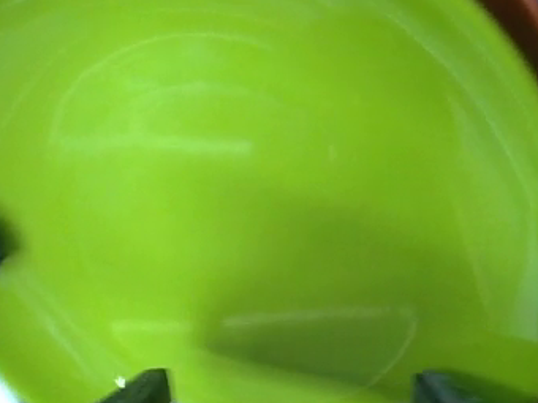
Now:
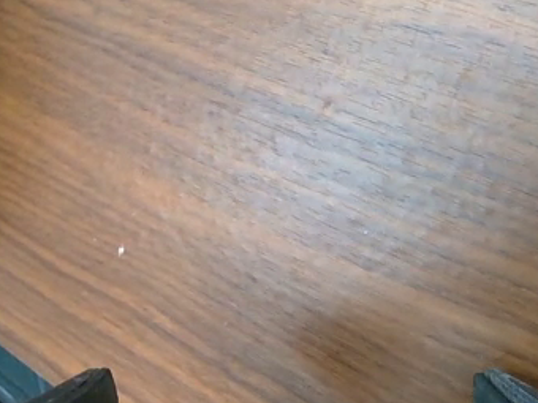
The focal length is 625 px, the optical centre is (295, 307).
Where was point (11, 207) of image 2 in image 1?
out of view
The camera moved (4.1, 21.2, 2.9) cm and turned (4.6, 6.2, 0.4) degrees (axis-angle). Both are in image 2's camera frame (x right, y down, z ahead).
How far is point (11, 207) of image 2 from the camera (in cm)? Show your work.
Same point in image 1: out of view, so can't triangulate
Depth ≈ 23.5 cm
